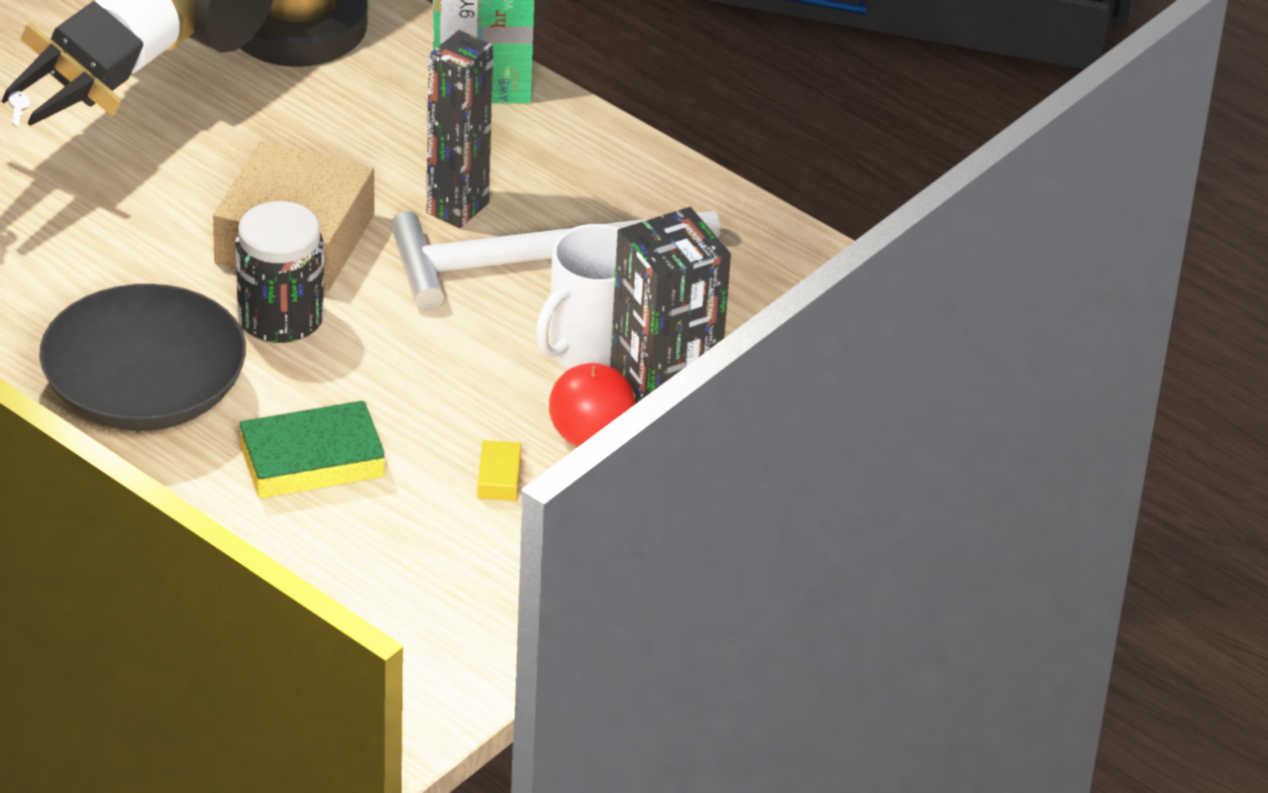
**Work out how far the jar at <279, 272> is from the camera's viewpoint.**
Maybe 3.55 m.

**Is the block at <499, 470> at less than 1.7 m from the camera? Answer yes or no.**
No

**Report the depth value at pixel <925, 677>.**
I'd say 3.49 m.

